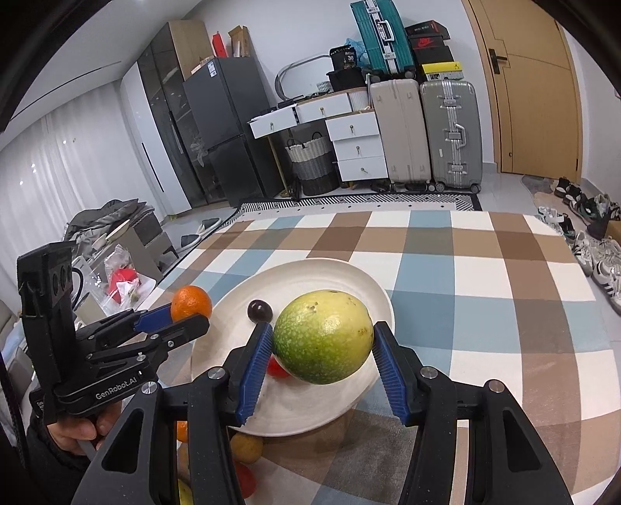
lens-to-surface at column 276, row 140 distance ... 2.028 m
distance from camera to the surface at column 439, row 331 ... 0.207 m
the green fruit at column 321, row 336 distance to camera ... 0.104 m
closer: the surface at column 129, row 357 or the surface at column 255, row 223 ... the surface at column 129, row 357
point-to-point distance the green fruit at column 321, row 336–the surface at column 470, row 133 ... 1.678 m
